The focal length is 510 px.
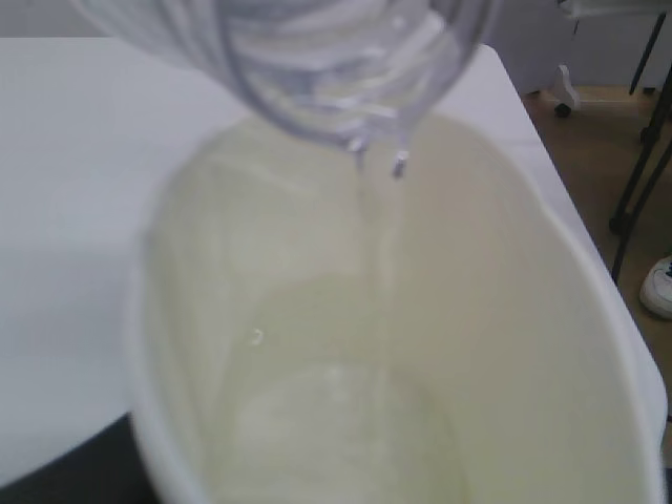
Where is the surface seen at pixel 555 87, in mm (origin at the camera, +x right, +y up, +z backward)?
(743, 497, -1758)

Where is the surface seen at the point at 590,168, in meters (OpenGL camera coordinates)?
(0.740, 0.193, -1.514)

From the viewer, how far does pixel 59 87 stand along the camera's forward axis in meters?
0.427

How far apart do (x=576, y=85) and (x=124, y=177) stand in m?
1.811

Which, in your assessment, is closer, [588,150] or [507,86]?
[507,86]

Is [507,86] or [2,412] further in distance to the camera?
[507,86]

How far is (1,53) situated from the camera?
18.93 inches

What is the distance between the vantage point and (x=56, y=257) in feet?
0.908

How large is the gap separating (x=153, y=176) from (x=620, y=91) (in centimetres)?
190.6

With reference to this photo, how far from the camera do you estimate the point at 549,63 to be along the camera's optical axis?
5.619ft

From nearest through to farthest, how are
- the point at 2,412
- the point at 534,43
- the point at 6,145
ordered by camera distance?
the point at 2,412 → the point at 6,145 → the point at 534,43

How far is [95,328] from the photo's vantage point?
0.794 feet

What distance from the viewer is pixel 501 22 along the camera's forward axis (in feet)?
5.188

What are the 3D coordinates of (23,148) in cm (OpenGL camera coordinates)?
(-21.5, 5.9, -35.8)

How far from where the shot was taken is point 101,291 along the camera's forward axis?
25.9cm

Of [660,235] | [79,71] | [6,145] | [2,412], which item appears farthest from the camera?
[660,235]

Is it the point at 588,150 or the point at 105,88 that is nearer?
the point at 105,88

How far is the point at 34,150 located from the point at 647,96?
196.5 cm

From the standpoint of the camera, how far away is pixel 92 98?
415mm

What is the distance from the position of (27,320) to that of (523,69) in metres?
1.748

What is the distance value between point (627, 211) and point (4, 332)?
4.718 ft

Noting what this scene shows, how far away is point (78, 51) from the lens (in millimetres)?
482

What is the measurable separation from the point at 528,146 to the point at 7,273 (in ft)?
1.069
